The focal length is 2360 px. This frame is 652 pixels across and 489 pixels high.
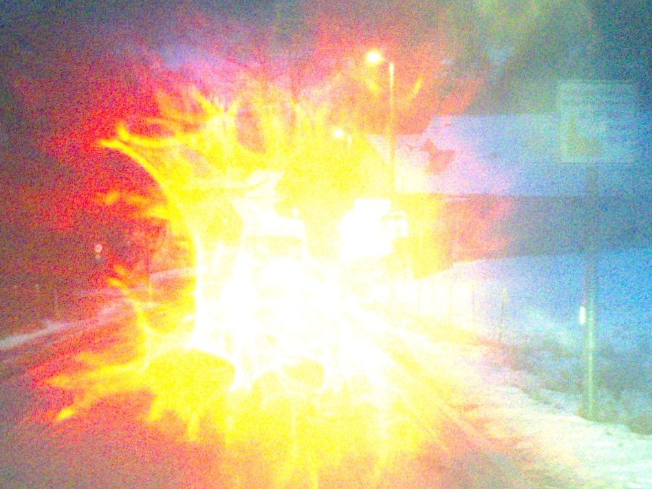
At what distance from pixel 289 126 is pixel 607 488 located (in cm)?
5774

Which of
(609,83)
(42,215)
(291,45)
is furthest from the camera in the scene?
(291,45)

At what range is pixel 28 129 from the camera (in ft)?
151

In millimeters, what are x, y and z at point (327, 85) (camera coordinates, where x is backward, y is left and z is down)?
(-72412, -40, -4845)

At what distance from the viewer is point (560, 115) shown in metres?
20.8

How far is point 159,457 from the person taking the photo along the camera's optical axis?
1762cm

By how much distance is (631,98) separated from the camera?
20.8 metres

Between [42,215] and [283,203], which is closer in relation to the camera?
[42,215]

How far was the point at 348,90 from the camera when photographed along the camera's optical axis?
72288mm

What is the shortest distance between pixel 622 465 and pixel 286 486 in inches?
88.2

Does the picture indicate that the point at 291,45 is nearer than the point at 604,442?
No

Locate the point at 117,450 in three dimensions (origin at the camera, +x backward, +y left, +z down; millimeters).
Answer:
(-18113, 1608, 1571)

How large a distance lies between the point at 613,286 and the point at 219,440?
4073 mm

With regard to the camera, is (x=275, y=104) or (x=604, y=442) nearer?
(x=604, y=442)

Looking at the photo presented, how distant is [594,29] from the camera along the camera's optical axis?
67.9ft

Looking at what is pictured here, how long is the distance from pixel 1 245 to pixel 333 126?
15588mm

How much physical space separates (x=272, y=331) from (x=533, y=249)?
39058 millimetres

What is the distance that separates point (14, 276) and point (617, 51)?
37952 mm

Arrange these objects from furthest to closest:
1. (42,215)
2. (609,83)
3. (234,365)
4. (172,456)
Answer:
(42,215)
(234,365)
(609,83)
(172,456)

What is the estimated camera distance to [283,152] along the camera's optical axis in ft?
237

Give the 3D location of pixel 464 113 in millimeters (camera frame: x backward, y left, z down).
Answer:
(-72301, -4248, -3977)

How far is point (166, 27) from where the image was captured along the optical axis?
5202cm

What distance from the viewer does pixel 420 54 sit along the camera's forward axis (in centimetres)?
7219
